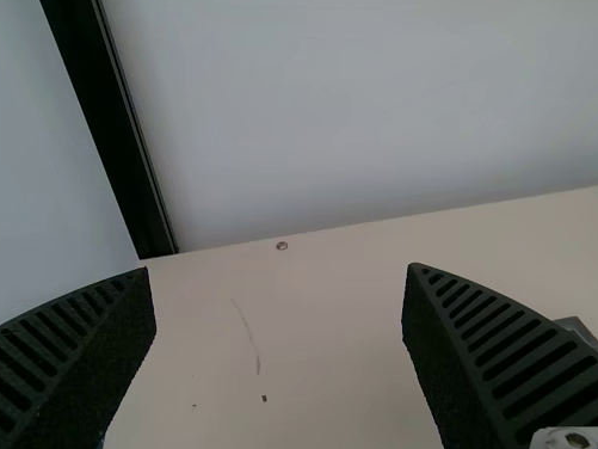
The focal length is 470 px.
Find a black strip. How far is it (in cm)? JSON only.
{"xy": [76, 19], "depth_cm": 39.9}
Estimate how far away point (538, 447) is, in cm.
6.9
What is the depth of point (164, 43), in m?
0.451
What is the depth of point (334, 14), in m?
0.460
